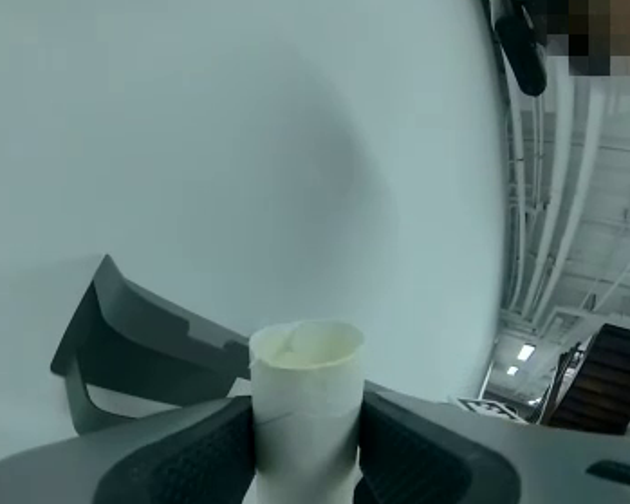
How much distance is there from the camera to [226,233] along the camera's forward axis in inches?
9.18

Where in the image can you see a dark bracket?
(139,351)

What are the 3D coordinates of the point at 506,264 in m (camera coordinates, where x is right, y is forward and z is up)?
(1.872, 2.384, -0.103)

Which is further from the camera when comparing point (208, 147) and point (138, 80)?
point (208, 147)

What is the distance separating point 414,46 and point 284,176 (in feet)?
1.383

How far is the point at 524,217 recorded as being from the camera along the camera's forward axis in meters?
1.651

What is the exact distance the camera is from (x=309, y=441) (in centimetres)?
7.5

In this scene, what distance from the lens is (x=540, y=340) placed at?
11.560ft

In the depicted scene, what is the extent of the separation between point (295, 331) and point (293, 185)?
214mm

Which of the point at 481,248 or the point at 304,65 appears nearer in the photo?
the point at 304,65

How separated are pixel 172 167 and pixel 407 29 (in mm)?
499

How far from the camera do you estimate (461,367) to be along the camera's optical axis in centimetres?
150.6

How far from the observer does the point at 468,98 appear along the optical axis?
0.746 metres

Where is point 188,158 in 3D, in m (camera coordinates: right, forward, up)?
(-0.098, 0.196, 0.075)

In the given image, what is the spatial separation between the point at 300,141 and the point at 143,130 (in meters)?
0.158

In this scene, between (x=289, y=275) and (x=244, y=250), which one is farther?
(x=289, y=275)

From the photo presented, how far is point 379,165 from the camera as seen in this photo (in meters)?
0.403

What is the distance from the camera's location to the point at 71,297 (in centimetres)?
14.4
